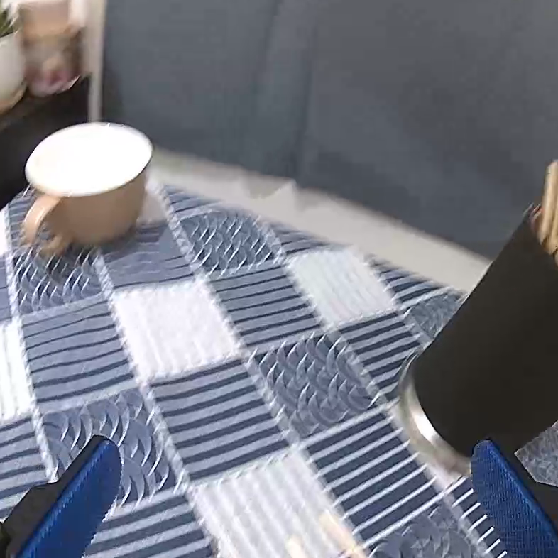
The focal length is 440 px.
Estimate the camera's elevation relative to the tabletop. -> 247 millimeters
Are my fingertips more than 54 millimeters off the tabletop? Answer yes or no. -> yes
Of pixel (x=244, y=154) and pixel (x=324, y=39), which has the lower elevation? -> pixel (x=244, y=154)
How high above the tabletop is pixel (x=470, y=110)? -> 153 millimeters
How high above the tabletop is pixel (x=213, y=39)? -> 136 millimeters
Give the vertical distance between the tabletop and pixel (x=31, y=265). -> 0 millimeters
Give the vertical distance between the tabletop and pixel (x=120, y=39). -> 117 millimeters
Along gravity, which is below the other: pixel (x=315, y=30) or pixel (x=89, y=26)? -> pixel (x=89, y=26)
